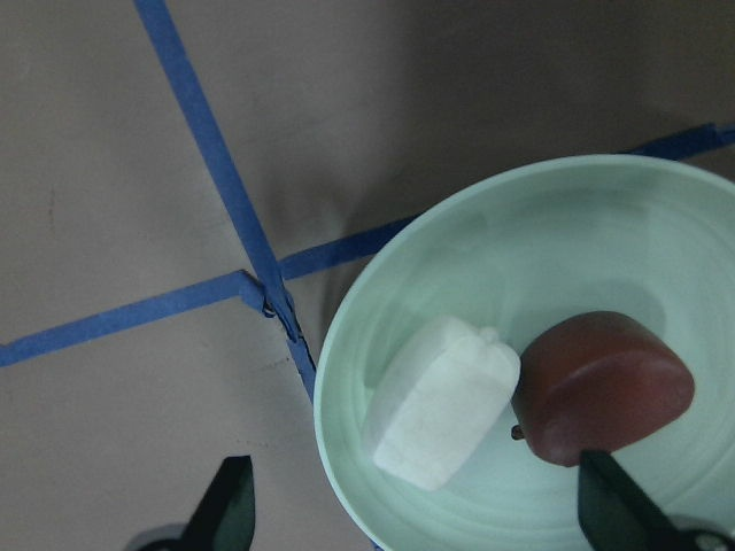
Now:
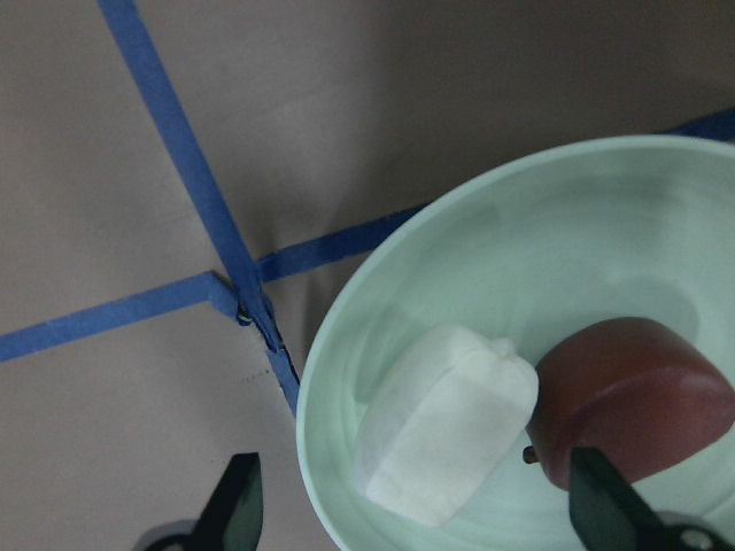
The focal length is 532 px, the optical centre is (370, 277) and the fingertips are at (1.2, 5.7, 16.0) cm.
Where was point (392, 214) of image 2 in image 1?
[396, 220]
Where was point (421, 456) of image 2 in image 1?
[420, 427]
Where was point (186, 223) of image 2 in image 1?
[221, 228]
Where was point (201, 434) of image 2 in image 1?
[229, 415]
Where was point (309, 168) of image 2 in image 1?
[326, 181]
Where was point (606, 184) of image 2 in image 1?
[582, 195]
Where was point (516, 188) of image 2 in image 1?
[502, 198]
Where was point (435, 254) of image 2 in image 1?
[433, 255]
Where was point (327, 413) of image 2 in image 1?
[340, 396]
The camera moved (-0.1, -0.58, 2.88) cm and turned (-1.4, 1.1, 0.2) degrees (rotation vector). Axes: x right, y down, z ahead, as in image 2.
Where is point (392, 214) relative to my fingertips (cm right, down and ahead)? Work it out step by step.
In image 1: (396, 220)
Lens distortion: small
With the camera's turn undone = (396, 220) rotated by (1.4, -1.1, -0.2) degrees = (386, 207)
Parallax in y = 207 − 214 = -7 px, too small to triangulate
Estimated depth ≈ 17.4 cm
Right of the camera = (x − centre x) × depth / focal length = (392 − 370) × 17.4 / 532 = 0.7 cm
Down from the camera = (y − centre y) × depth / focal length = (214 − 277) × 17.4 / 532 = -2.1 cm
Offset = (right, down, depth) − fingertips = (0.7, -2.1, 17.4) − (1.2, 5.7, 16.0) = (-0.5, -7.8, 1.4) cm
Would the fingertips close on that exact spot? no
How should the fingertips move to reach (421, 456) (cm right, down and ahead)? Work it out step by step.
In image 1: (420, 427)
Lens distortion: small
With the camera's turn undone = (420, 427) rotated by (1.4, -1.1, -0.2) degrees = (410, 413)
Parallax in y = 413 − 456 = -43 px
Pixels from centre = 413 − 277 = 136 px
Depth = (focal length × move down − pixels from centre × move ahead) / parallax = (532 × (-0.58) − 136 × 2.88) / (-43) = (-308.56 − 391.68) / (-43) = -700.24 / (-43) = 16.3 cm
Right of the camera = (x − centre x) × depth / focal length = (421 − 370) × 16.3 / 532 = 1.6 cm
Down from the camera = (y − centre y) × depth / focal length = (456 − 277) × 16.3 / 532 = 5.5 cm
Offset = (right, down, depth) − fingertips = (1.6, 5.5, 16.3) − (1.2, 5.7, 16.0) = (0.4, -0.2, 0.3) cm
Would the fingertips close on that exact spot? yes
